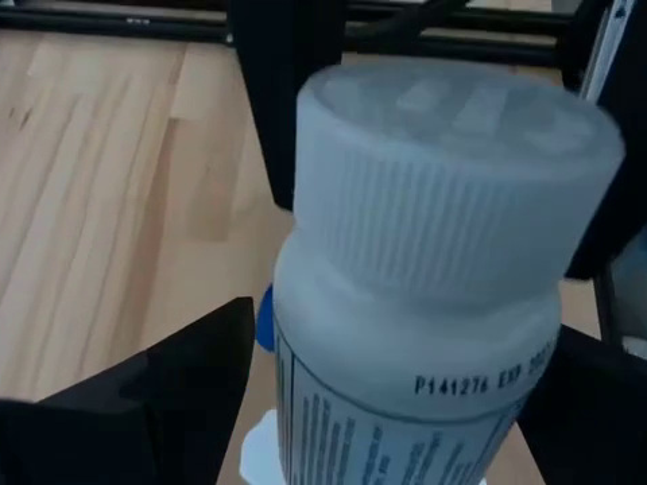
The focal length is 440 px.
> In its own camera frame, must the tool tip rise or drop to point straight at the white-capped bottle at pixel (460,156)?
Up.
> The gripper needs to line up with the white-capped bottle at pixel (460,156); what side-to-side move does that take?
0.3 centimetres right.
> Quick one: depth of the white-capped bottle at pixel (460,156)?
4.8 centimetres.
